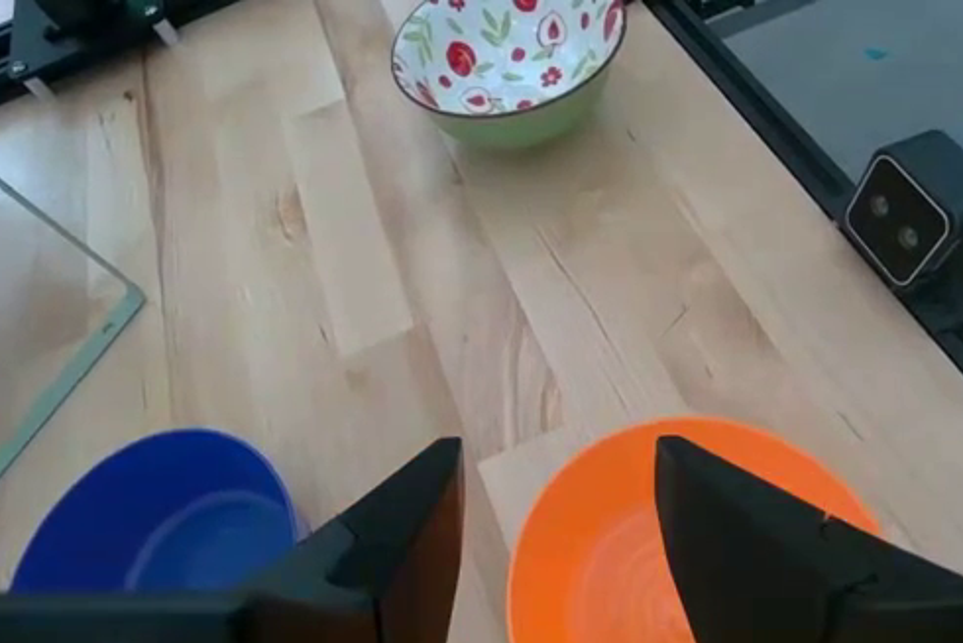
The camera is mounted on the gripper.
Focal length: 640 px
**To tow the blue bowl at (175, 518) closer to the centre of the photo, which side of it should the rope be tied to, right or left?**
right

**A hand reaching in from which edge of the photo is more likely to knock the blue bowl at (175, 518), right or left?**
left

